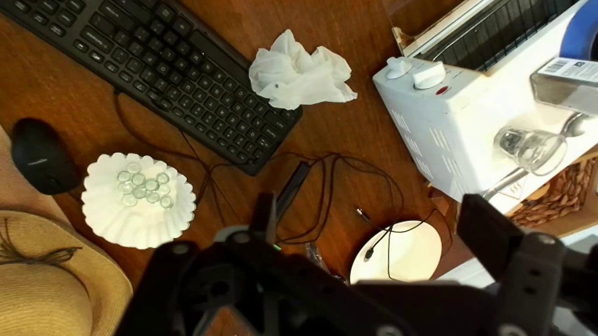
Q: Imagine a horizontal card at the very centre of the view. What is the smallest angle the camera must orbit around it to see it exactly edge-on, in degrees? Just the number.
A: 61
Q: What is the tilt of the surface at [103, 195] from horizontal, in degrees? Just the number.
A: 48
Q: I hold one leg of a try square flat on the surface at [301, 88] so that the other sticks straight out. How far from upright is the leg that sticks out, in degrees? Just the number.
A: 5
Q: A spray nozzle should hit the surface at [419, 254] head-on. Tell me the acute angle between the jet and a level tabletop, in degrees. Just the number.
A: 87
